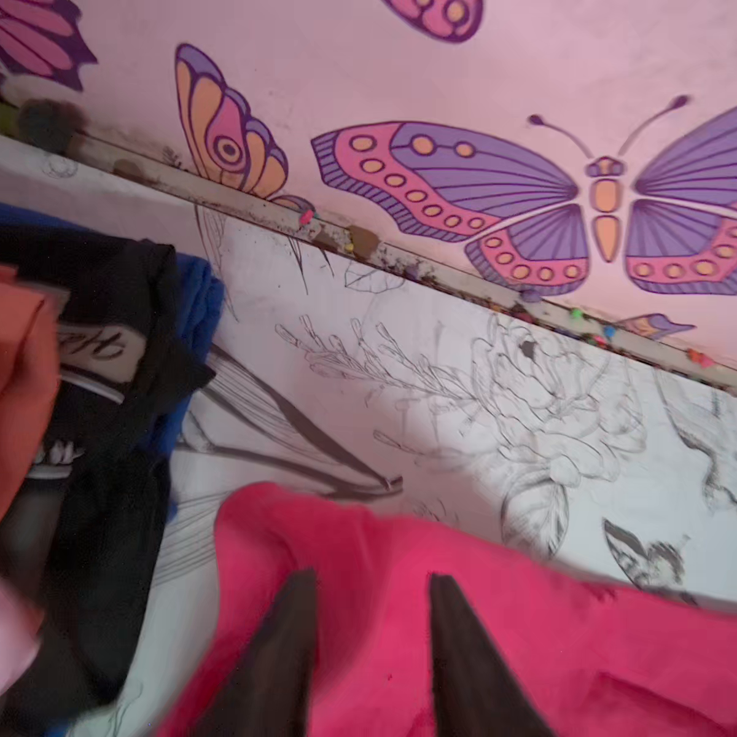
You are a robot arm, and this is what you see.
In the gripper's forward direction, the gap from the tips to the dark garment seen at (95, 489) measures 8 cm.
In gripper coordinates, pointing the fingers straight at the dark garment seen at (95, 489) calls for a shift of 12 cm left and 4 cm down.
